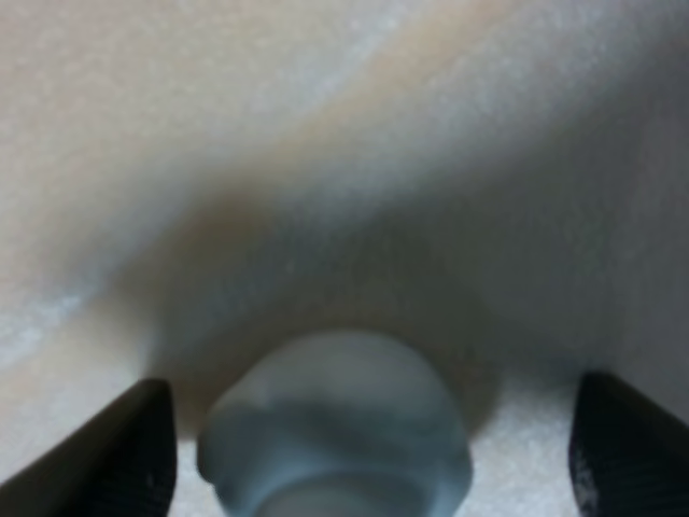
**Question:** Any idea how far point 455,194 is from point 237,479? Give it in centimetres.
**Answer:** 5.6

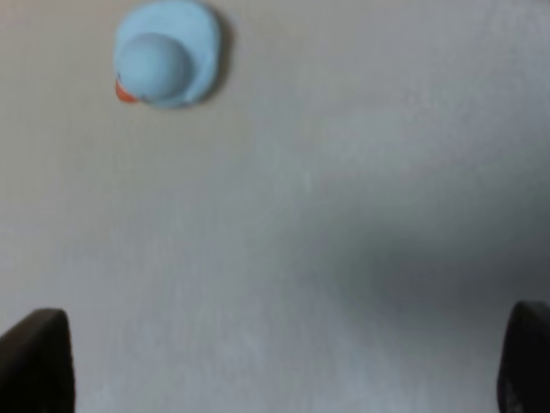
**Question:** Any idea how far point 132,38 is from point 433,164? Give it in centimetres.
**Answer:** 15.8

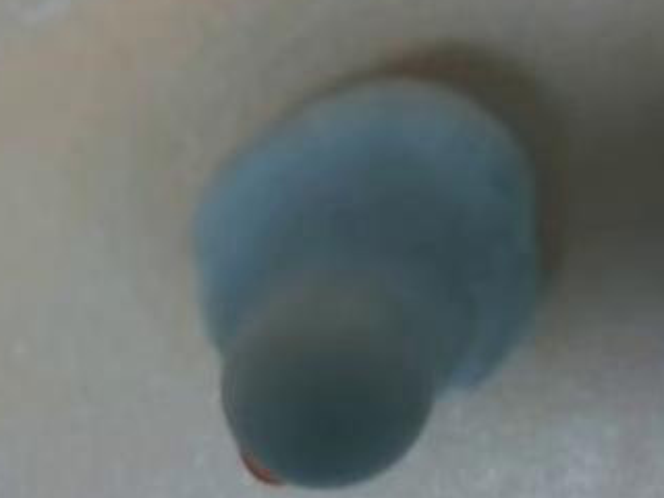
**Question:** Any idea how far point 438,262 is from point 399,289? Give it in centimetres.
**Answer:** 0.9

